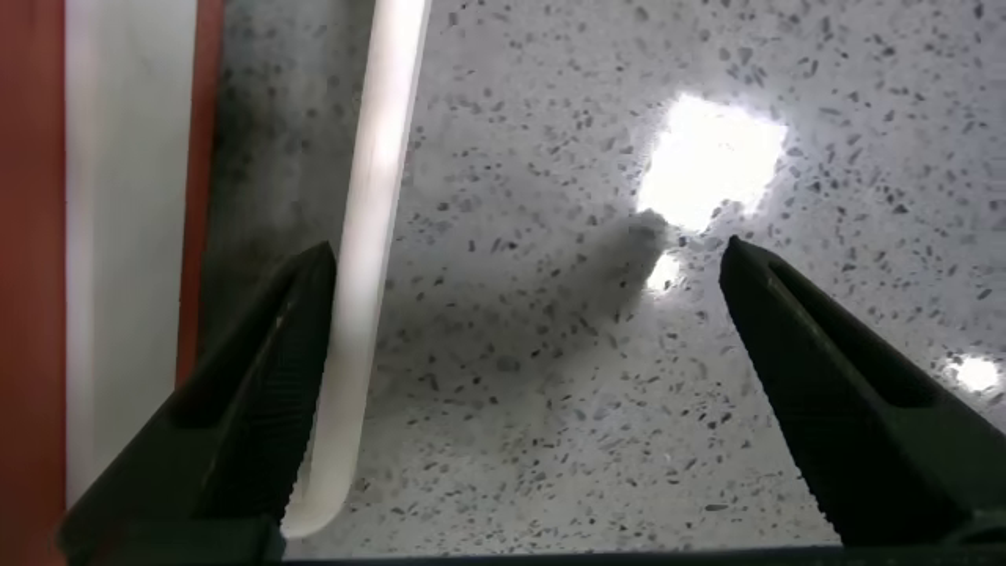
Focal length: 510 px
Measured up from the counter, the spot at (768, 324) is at 2.0 inches.
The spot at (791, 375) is 2.4 inches above the counter.
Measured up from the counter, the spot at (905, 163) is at 0.0 inches.
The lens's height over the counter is 5.8 inches.
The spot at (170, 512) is 3.6 inches above the counter.
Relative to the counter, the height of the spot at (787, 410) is 2.4 inches.
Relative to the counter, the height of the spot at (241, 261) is 0.0 inches.
